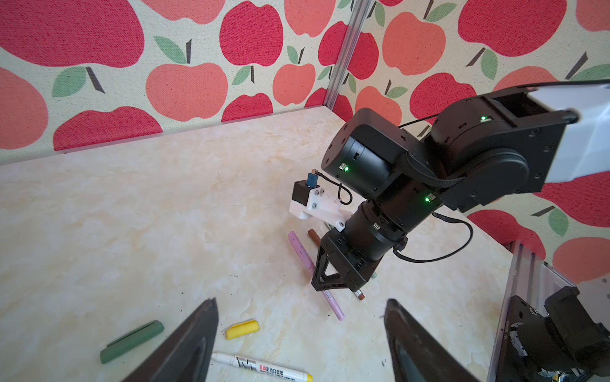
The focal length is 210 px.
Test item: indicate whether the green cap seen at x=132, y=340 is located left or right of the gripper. Left.
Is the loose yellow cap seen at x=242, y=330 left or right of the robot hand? Left.
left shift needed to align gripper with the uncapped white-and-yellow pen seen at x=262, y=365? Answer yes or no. Yes.
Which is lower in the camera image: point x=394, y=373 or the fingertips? Point x=394, y=373.
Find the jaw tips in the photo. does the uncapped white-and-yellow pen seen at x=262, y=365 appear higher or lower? Lower.
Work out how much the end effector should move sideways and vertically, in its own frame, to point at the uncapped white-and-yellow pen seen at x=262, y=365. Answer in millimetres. 44 mm to the left; 214 mm down.
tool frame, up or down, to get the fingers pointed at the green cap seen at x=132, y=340 Down.
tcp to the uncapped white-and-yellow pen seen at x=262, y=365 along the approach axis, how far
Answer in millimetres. 82 mm.
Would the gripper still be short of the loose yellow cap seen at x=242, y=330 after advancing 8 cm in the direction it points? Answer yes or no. Yes.
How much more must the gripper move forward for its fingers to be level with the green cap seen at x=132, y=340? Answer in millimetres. 85 mm.
